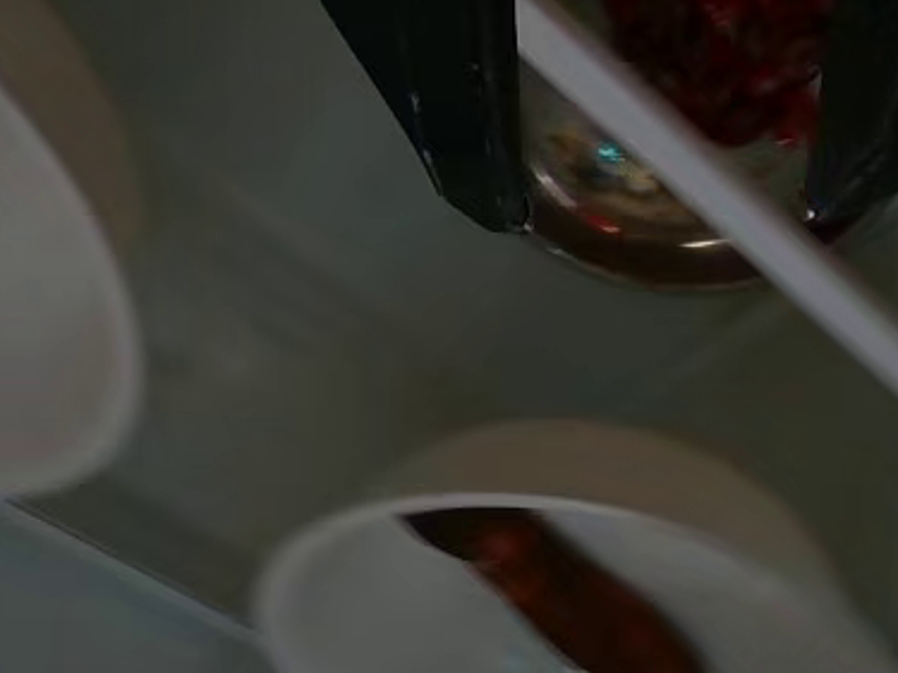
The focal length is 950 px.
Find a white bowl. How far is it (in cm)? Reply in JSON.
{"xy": [381, 628], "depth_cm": 25.9}
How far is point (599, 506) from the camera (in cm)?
20.1
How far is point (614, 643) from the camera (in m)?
0.260
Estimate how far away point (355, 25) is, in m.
0.075
